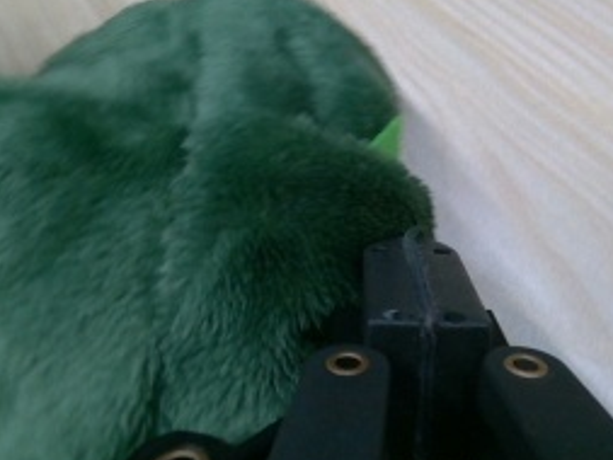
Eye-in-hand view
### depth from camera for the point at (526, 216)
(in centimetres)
14.3

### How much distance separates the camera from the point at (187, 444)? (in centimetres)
6.0

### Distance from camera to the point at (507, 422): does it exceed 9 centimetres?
nope

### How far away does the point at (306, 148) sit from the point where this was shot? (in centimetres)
10.8

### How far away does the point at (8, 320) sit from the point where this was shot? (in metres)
0.098

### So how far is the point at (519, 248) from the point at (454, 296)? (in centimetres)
7.0

